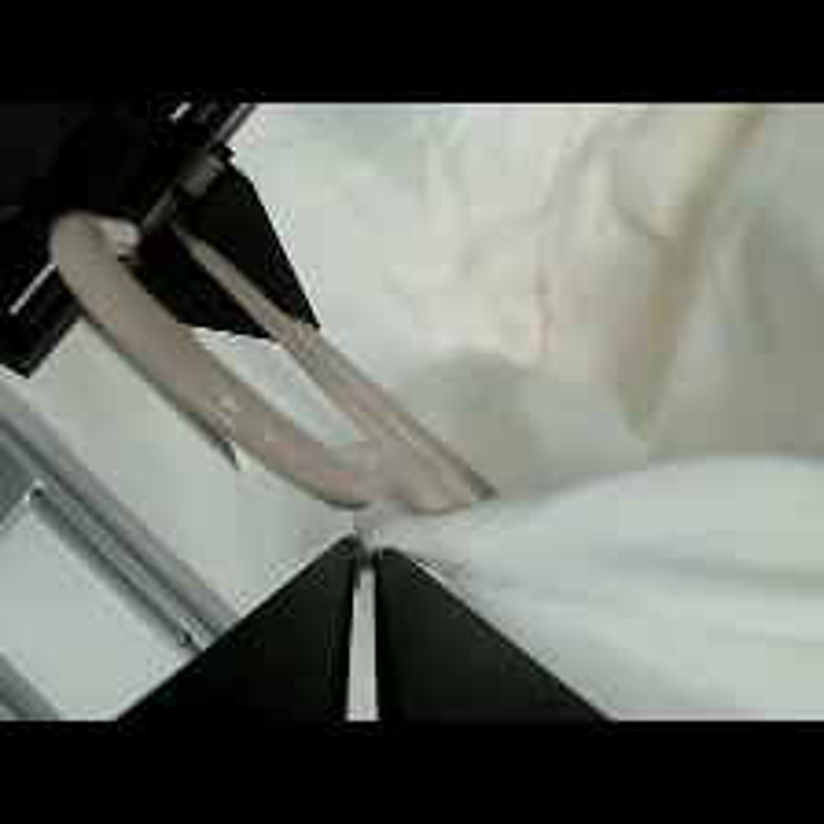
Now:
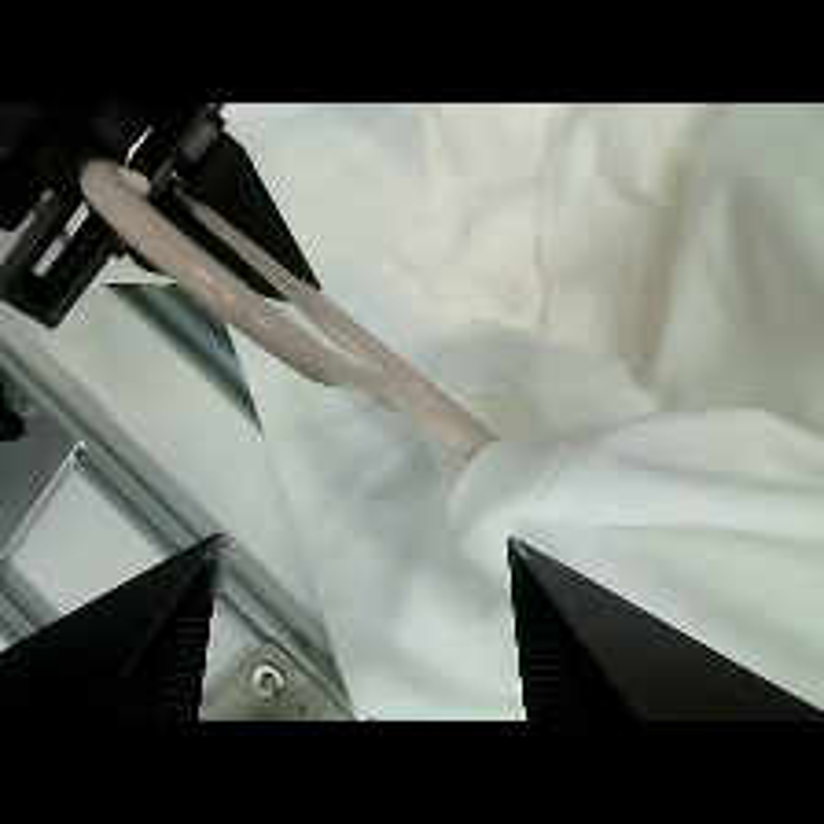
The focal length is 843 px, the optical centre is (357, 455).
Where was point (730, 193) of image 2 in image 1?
[744, 235]
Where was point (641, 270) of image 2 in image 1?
[650, 311]
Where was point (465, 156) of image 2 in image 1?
[467, 184]
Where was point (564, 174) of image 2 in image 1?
[572, 208]
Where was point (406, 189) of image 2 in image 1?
[403, 216]
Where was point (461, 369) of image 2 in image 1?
[457, 407]
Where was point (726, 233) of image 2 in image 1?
[739, 276]
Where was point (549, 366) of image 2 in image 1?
[551, 406]
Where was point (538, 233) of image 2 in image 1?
[543, 268]
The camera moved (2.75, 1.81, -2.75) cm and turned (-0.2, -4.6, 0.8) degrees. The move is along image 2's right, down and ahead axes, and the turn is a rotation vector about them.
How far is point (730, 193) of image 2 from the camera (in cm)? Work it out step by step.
In image 1: (744, 235)
Lens distortion: small
With the camera's turn undone = (744, 235) rotated by (0.2, 4.6, -0.8) degrees = (826, 217)
Parallax in x = 826 − 730 = 96 px
Pixels from centre = 826 − 357 = 469 px
Depth = (focal length × move right − pixels from centre × move ahead) / parallax = (843 × 2.75 − 469 × (-2.75)) / 96 = (2318.25 − (-1289.75)) / 96 = 3608 / 96 = 37.6 cm
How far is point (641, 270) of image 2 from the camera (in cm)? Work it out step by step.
In image 1: (650, 311)
Lens distortion: small
With the camera's turn undone = (650, 311) rotated by (0.2, 4.6, -0.8) degrees = (726, 299)
Parallax in x = 726 − 641 = 85 px
Pixels from centre = 726 − 357 = 369 px
Depth = (focal length × move right − pixels from centre × move ahead) / parallax = (843 × 2.75 − 369 × (-2.75)) / 85 = (2318.25 − (-1014.75)) / 85 = 3333 / 85 = 39.2 cm
